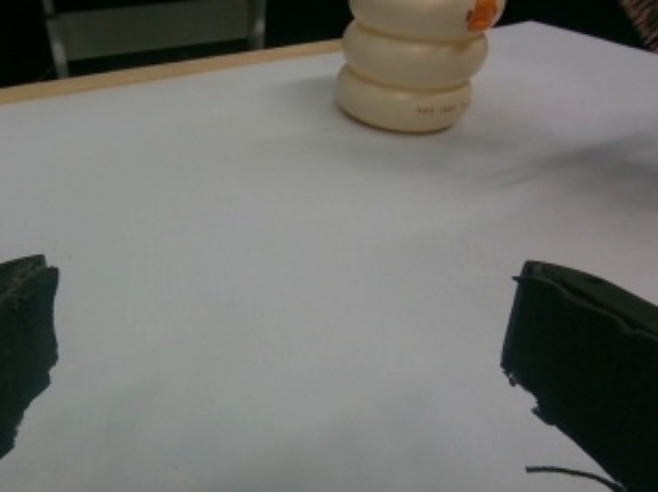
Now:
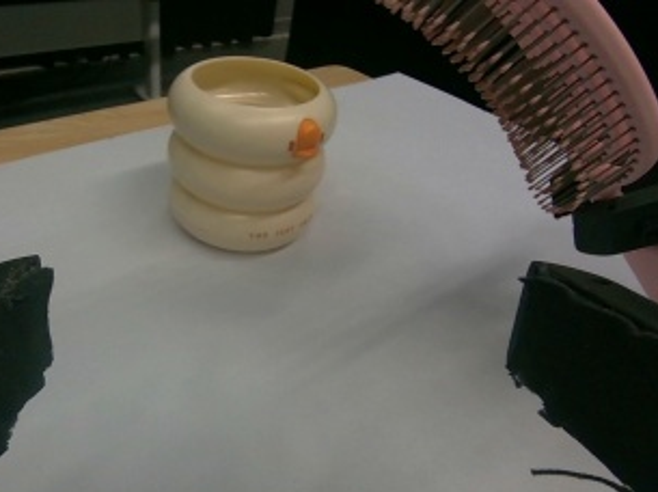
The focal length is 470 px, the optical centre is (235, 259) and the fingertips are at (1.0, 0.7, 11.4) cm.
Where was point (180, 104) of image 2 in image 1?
out of view
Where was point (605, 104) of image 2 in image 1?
out of view
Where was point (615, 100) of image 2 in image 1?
out of view
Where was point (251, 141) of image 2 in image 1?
[431, 12]
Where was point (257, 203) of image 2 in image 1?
[427, 79]
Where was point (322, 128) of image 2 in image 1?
[496, 3]
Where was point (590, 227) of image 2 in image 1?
out of view
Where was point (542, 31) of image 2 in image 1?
out of view
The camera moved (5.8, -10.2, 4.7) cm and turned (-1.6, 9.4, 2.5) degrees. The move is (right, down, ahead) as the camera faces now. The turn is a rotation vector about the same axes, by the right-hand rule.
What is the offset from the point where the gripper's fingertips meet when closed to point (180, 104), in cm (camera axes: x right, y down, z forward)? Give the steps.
Same point in image 1: out of view, so can't triangulate
Depth: about 26.5 cm
Right of the camera = (x - centre x) * depth / focal length = (180 - 235) * 26.5 / 470 = -3.1 cm
Down from the camera = (y - centre y) * depth / focal length = (104 - 259) * 26.5 / 470 = -8.7 cm
Offset = (right, down, depth) - fingertips = (-3.1, -8.7, 26.5) - (1.0, 0.7, 11.4) = (-4.1, -9.4, 15.1) cm
Would the fingertips close on that exact spot? no
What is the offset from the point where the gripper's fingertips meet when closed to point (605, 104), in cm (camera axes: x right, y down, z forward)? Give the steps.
Same point in image 1: out of view, so can't triangulate
Depth: about 14.2 cm
Right of the camera = (x - centre x) * depth / focal length = (605 - 235) * 14.2 / 470 = 11.2 cm
Down from the camera = (y - centre y) * depth / focal length = (104 - 259) * 14.2 / 470 = -4.7 cm
Offset = (right, down, depth) - fingertips = (11.2, -4.7, 14.2) - (1.0, 0.7, 11.4) = (10.2, -5.4, 2.8) cm
Would the fingertips close on that exact spot? no
